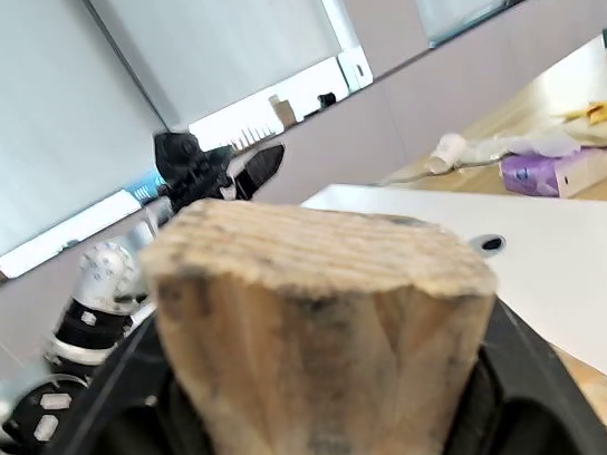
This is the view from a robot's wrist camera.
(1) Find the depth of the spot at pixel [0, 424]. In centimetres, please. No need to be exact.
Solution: 31 centimetres
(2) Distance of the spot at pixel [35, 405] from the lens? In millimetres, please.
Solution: 321 millimetres
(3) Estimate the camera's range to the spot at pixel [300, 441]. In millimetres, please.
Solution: 61 millimetres
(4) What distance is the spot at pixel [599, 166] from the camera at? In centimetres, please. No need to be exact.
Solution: 46 centimetres
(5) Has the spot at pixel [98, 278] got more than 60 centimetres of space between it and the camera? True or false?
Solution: false
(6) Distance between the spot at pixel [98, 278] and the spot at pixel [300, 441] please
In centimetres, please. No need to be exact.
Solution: 36 centimetres
